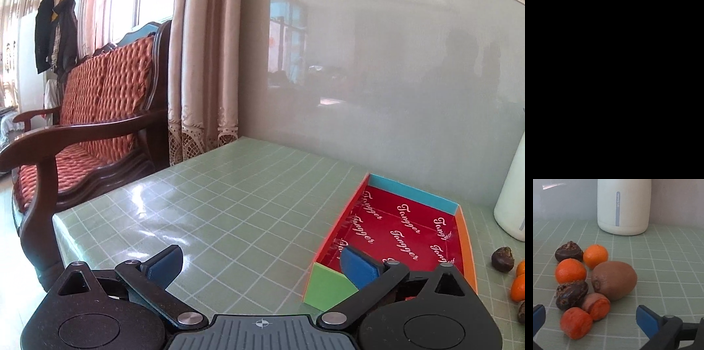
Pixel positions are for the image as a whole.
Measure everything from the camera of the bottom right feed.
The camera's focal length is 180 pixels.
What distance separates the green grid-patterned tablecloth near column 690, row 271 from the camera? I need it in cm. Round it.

~27 centimetres.

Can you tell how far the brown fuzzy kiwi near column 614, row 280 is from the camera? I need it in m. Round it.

~0.20 metres.

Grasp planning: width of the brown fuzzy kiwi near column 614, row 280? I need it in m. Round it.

~0.05 metres.

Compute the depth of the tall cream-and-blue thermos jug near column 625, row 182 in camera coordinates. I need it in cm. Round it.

~33 centimetres.

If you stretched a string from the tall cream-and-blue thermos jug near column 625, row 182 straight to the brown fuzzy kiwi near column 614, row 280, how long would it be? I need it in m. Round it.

~0.23 metres.

